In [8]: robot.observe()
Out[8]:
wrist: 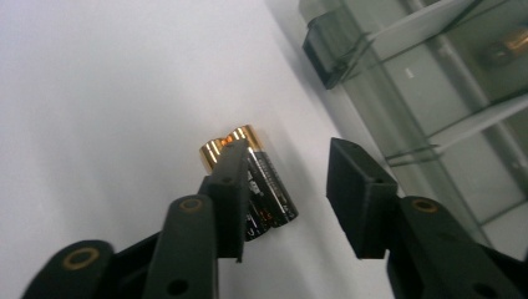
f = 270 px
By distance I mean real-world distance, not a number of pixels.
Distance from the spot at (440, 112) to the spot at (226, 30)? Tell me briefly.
They're about 4.8 inches apart.
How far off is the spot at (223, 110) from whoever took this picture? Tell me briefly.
About 5.6 inches from the camera.
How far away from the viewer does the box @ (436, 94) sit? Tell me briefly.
5.6 inches from the camera.
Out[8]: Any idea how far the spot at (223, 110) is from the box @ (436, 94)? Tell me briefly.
Roughly 4.4 inches in a straight line.
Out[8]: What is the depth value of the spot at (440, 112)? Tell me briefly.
About 5.5 inches from the camera.
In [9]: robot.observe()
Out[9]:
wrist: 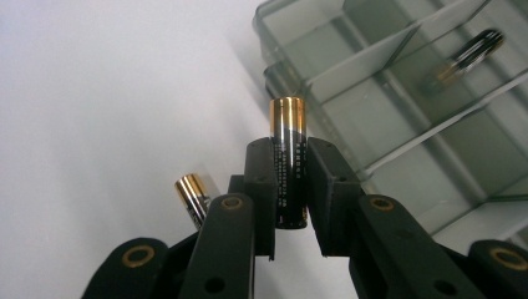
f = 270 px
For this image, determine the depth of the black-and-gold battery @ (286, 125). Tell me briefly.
3.8 inches, roughly.
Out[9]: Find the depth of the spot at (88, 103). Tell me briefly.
Around 6.9 inches.
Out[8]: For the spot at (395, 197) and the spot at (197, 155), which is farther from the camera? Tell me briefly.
The more distant is the spot at (197, 155).
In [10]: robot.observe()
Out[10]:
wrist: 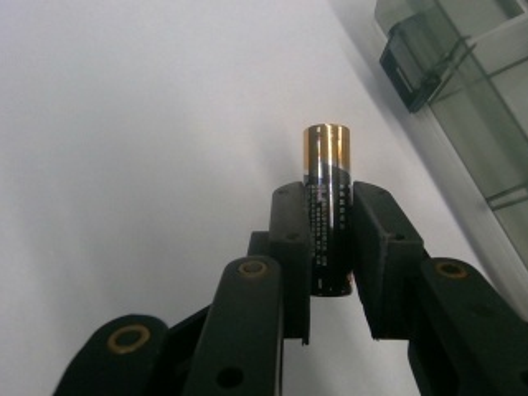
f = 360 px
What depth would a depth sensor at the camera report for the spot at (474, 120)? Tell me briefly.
Looks like 4.5 inches.
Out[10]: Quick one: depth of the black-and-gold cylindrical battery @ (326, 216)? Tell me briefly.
Looks like 3.6 inches.
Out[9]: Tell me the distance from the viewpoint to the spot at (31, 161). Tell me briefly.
Estimated at 6.6 inches.
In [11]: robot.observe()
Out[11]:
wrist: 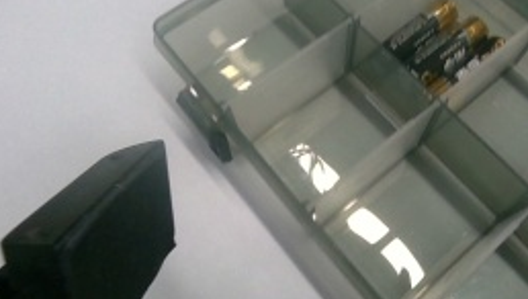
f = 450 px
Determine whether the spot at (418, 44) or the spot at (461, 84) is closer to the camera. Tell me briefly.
The spot at (461, 84) sits closer.
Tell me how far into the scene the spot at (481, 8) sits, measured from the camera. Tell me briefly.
Its depth is about 8.3 inches.
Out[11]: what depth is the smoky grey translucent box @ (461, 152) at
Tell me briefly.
Depth: 6.5 inches.
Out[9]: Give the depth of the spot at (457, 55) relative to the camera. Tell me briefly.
Roughly 6.2 inches.
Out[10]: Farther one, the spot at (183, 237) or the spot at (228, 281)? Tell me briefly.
The farther one is the spot at (183, 237).
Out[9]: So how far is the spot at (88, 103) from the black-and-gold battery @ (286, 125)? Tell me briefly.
Best guess: 5.8 inches.
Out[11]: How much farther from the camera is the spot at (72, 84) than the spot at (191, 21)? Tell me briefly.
by 1.4 inches
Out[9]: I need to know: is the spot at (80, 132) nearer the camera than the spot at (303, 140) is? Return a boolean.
false
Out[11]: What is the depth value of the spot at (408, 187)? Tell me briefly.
7.3 inches or so.
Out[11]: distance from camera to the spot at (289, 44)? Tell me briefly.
8.6 inches.
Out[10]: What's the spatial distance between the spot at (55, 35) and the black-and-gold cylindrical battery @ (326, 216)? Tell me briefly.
I'd say 6.3 inches.
